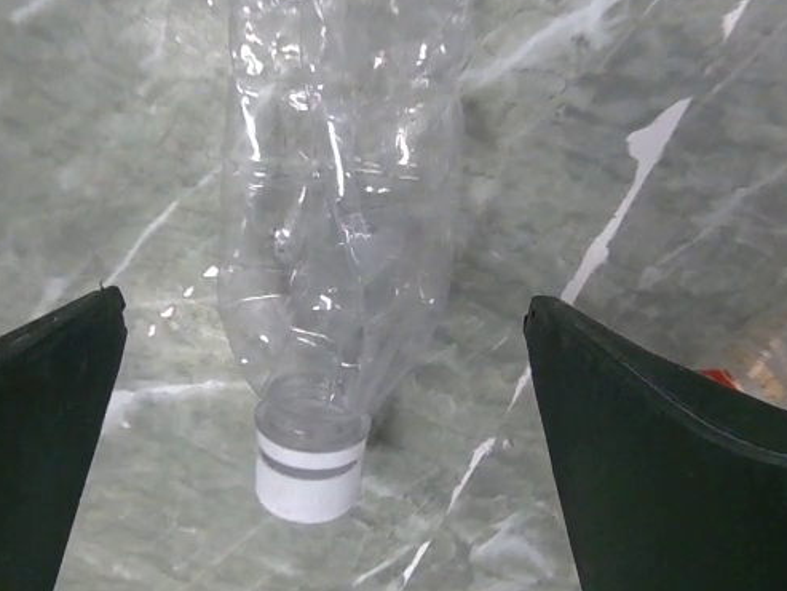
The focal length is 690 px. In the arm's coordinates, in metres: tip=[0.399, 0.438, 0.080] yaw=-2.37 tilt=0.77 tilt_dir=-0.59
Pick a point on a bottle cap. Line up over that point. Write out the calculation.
Bottle cap: pixel (304, 481)
Spot straight below the gripper: (372, 255)
Gap right in the picture ≈ -0.012 m
Gap up in the picture ≈ -0.055 m
Picture right, in the arm's axes = (cos(yaw), sin(yaw)) = (cos(-2.37), sin(-2.37)) = (-0.717, -0.697)
Picture up, in the arm's axes = (-sin(yaw), cos(yaw)) = (0.697, -0.717)
Move = gap right × picture right + gap up × picture up = -0.012 × (-0.717, -0.697) + (-0.055) × (0.697, -0.717) = (-0.030, 0.048) m
New position = tip + move = (0.399, 0.438) + (-0.030, 0.048) = (0.369, 0.486) m
Length of the move = √((-0.030)² + 0.048²) = 0.057 m
Lined up to begin with (within 0.02 m)? 0.057 ≥ 0.02, so no
